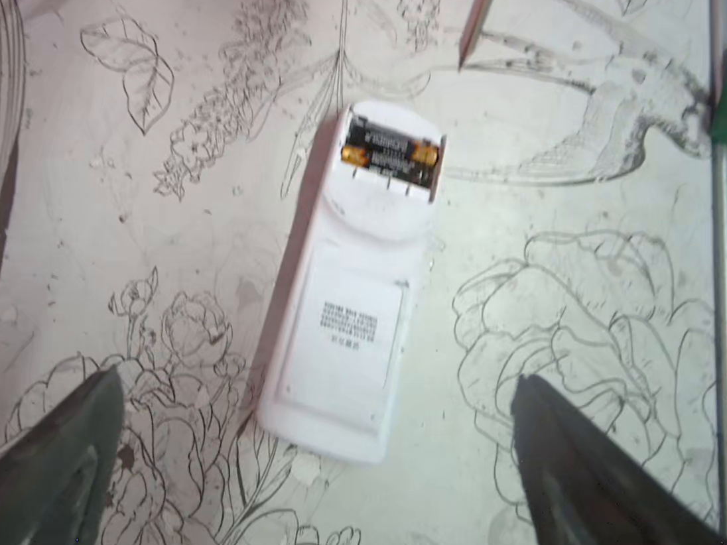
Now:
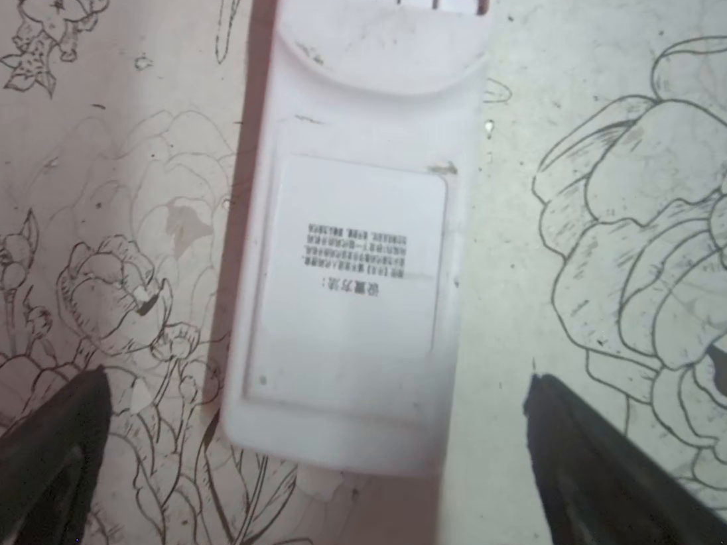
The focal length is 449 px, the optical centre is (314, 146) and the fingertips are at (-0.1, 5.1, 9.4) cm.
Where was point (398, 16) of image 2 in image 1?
[387, 195]
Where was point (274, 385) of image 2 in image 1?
[294, 392]
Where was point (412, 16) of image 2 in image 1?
[394, 196]
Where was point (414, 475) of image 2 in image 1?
[366, 463]
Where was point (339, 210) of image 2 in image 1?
[342, 297]
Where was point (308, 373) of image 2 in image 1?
[314, 389]
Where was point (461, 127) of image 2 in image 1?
[414, 261]
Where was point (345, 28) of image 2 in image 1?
[358, 197]
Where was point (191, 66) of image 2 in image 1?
[265, 198]
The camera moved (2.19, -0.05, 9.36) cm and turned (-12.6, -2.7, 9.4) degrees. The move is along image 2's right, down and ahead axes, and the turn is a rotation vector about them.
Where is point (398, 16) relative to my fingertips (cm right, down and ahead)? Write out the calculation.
In image 1: (387, 195)
Lens distortion: small, but non-square pixels can throw off triangulation
Estimated depth ≈ 11.3 cm
Right of the camera ≈ 2.1 cm
Down from the camera ≈ -3.1 cm
From the fingertips = (right, down, depth) - fingertips = (2.1, -3.1, 11.3) - (-0.1, 5.1, 9.4) = (2.2, -8.2, 1.9) cm
Is that point where the fingertips would close? no
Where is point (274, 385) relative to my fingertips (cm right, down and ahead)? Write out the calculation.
In image 1: (294, 392)
Lens distortion: small, but non-square pixels can throw off triangulation
Estimated depth ≈ 10.7 cm
Right of the camera ≈ -1.0 cm
Down from the camera ≈ 5.3 cm
From the fingertips = (right, down, depth) - fingertips = (-1.0, 5.3, 10.7) - (-0.1, 5.1, 9.4) = (-0.9, 0.2, 1.3) cm
Is that point where the fingertips would close? maybe
